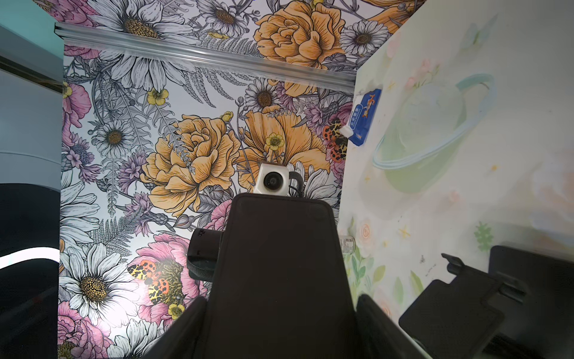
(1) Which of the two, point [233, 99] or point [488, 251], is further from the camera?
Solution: point [233, 99]
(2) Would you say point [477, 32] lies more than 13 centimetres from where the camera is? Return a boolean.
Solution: True
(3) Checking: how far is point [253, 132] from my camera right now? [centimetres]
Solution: 71.2
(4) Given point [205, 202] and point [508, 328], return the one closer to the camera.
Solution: point [508, 328]
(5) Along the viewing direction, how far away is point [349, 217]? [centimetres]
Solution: 62.1
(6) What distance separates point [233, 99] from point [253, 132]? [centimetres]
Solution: 12.3
